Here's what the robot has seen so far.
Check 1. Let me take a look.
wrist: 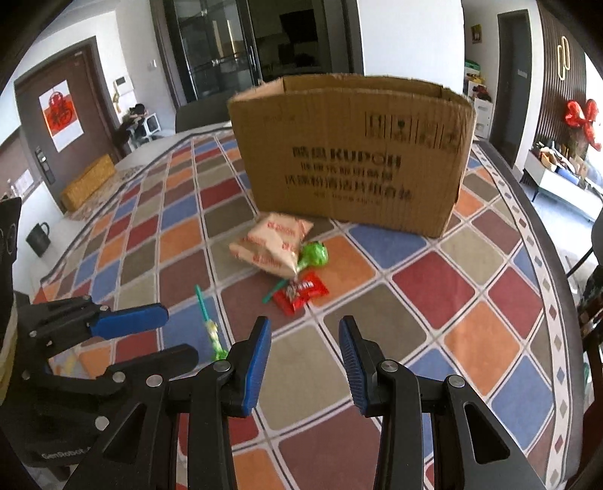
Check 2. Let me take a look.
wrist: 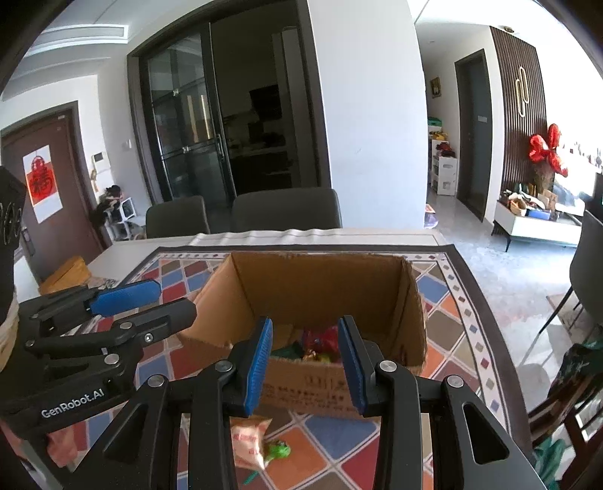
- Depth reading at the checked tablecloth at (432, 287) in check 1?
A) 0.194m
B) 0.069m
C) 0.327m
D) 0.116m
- A
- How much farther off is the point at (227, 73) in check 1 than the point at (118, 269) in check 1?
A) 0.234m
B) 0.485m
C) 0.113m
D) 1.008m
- D
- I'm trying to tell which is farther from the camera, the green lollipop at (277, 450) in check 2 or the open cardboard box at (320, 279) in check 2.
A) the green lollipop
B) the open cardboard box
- B
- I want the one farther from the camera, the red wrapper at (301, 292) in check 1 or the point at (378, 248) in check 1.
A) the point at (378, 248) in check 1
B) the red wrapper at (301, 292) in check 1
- A
